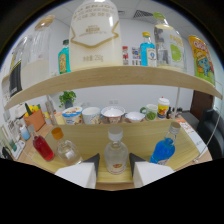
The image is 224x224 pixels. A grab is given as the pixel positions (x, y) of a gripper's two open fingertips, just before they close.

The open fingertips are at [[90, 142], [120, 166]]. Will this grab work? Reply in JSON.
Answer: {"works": false, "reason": "slips"}

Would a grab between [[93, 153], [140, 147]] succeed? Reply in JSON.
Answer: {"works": true}

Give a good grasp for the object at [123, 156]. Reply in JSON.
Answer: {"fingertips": [[95, 149], [136, 145]]}

